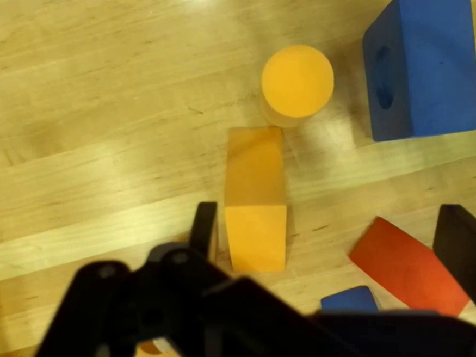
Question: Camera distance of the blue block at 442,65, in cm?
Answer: Approximately 20cm.

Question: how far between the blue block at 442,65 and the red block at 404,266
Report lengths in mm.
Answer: Approximately 121mm.

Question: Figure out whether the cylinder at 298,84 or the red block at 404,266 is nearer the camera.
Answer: The cylinder.

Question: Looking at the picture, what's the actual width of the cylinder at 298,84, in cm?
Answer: Approximately 4cm.

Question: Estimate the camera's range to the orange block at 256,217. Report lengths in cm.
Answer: Approximately 24cm.

